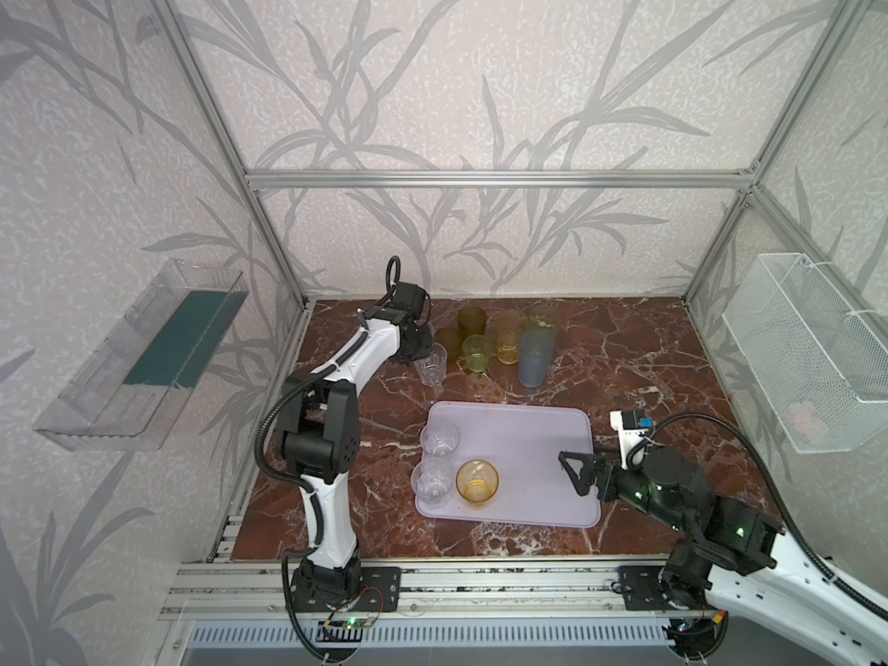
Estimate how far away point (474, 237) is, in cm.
112.6
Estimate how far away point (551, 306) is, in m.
1.23
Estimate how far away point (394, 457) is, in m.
0.92
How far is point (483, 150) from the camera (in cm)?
94.2
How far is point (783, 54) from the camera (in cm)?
79.4
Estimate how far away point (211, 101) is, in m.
0.82
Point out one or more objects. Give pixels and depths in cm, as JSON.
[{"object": "green short glass", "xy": [478, 348], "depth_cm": 107.2}, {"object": "yellow short glass", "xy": [478, 480], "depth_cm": 86.9}, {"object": "lilac plastic tray", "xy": [525, 444], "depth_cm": 96.7}, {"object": "pink object in basket", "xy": [803, 414], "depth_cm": 76.8}, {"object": "tall green glass", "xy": [545, 311], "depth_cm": 127.0}, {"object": "aluminium base rail", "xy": [197, 589], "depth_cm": 76.6}]
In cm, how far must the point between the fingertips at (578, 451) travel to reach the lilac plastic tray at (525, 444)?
24.5
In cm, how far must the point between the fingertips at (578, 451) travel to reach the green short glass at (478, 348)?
42.0
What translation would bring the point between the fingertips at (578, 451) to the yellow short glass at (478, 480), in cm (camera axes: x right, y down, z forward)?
-18.1, 10.0, 13.3
